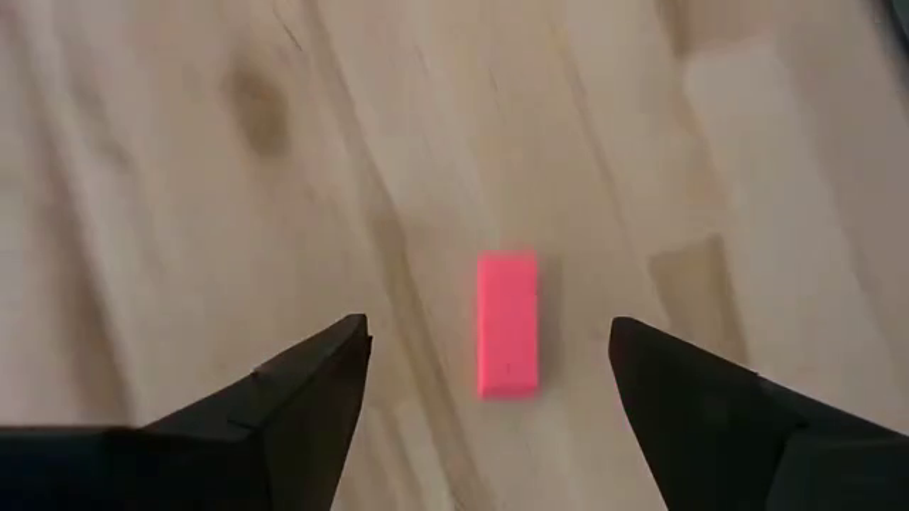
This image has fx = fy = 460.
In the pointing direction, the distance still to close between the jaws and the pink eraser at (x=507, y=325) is 2 in.
